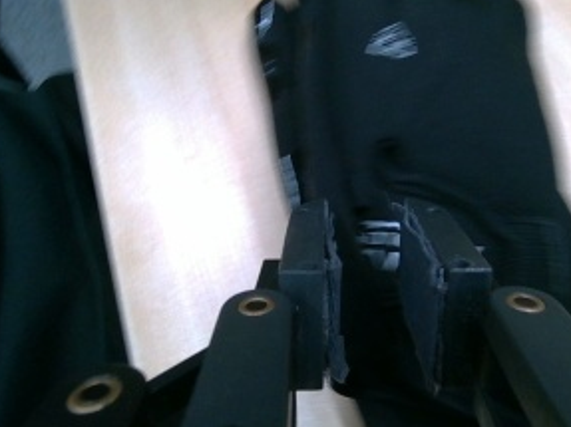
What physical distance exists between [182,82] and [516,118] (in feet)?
0.467

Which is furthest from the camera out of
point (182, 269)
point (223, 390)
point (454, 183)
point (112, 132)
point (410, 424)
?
point (112, 132)

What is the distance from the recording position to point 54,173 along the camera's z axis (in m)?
0.224

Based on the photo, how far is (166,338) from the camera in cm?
15.8

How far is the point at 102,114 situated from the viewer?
196 mm

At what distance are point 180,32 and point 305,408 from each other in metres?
0.172

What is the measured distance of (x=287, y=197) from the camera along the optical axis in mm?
170

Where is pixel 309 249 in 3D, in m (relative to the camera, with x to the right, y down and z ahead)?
(0.005, 0.007, 0.082)

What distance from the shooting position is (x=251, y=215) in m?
0.170

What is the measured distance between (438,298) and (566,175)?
0.123 meters

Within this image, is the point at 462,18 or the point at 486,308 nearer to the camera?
the point at 486,308

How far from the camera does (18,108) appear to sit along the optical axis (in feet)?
0.813

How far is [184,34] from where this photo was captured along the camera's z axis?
0.207m

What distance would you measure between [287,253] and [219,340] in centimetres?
2.3

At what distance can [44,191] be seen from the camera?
21.4 centimetres

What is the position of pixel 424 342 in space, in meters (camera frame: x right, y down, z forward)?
(0.026, 0.024, 0.078)

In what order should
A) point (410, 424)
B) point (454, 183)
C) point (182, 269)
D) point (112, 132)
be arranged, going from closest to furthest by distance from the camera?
point (410, 424)
point (454, 183)
point (182, 269)
point (112, 132)

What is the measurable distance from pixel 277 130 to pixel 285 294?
11.6cm

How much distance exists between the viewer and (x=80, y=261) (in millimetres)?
195

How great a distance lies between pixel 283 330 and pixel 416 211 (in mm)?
43

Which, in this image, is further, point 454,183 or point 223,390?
point 454,183

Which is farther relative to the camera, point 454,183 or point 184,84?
point 184,84

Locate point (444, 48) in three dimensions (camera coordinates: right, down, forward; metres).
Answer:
(0.065, -0.067, 0.169)
